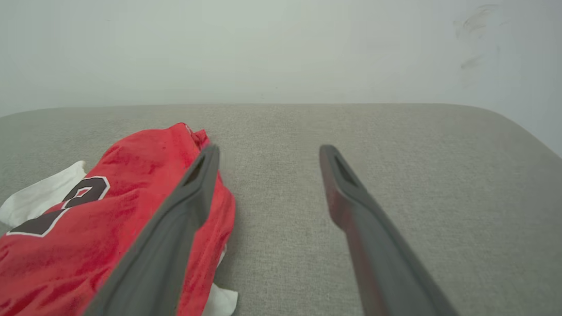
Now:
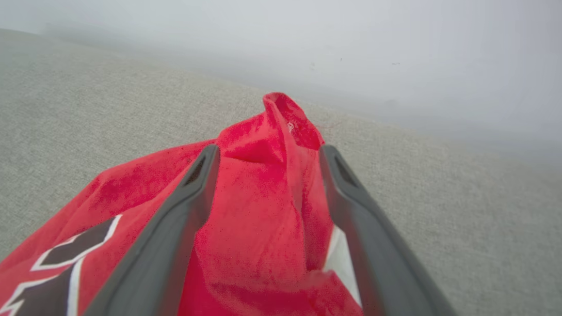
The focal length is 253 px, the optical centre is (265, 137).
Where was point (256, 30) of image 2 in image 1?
[227, 80]
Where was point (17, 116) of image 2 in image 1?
[107, 126]
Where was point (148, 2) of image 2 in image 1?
[158, 78]
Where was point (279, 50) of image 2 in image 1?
[243, 89]
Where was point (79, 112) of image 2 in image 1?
[143, 119]
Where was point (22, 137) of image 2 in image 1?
[116, 131]
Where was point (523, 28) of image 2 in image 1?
[355, 46]
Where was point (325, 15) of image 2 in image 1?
[263, 63]
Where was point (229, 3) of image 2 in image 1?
[210, 68]
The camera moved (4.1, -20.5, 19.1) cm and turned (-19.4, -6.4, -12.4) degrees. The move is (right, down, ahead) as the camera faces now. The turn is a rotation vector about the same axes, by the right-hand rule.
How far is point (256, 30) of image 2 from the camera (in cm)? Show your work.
Match in image 1: (227, 80)
Lens distortion: small
Without the rotation = (227, 80) rotated by (19.4, 6.4, 12.4) degrees = (277, -25)
Parallax in y = -25 − 30 = -55 px
Pixels from centre = -25 − 137 = -162 px
Depth = (focal length × move down − pixels from centre × move ahead) ÷ parallax = (253 × (-20.5) − (-162) × 19.1) ÷ (-55) = (-5186.5 − (-3094.2)) ÷ (-55) = -2092.3 ÷ (-55) = 38.0 cm
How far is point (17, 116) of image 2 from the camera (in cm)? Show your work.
Match in image 1: (107, 126)
Lens distortion: too large to triangulate
Estimated depth ≈ 24.3 cm
